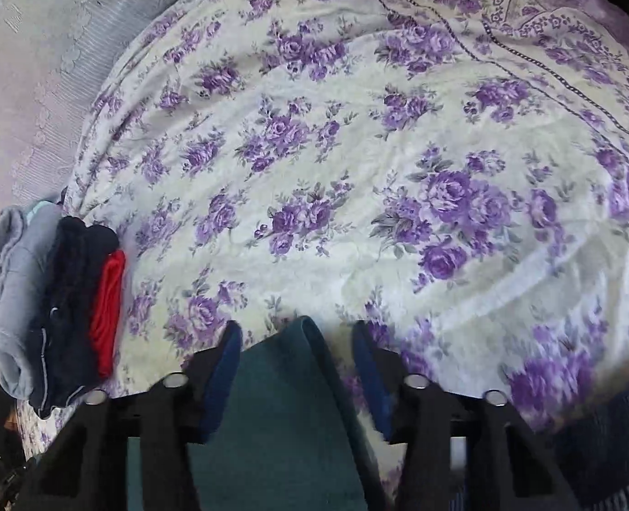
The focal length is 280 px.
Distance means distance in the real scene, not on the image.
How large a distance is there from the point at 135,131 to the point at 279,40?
0.23m

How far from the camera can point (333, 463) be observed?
93 millimetres

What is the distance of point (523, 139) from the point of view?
0.12 m

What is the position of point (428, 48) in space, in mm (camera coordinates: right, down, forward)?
(98, -171, 172)

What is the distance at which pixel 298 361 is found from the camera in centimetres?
12.1

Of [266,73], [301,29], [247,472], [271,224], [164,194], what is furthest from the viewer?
[164,194]

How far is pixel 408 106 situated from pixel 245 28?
185 millimetres

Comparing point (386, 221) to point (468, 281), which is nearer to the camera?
point (468, 281)

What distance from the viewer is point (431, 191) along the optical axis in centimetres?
13.3

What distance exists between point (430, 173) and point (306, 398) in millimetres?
127

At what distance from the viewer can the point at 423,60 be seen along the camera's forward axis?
17.3 cm

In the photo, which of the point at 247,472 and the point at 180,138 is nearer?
the point at 247,472

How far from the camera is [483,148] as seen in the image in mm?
127

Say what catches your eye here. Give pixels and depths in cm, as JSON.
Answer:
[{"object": "pants", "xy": [278, 415], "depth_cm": 11.1}]

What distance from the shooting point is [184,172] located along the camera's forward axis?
262 millimetres

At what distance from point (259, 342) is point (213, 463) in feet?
0.25

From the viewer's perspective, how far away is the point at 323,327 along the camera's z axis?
13.0 centimetres

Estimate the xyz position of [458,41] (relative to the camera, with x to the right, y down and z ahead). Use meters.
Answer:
(0.126, -0.180, 0.161)
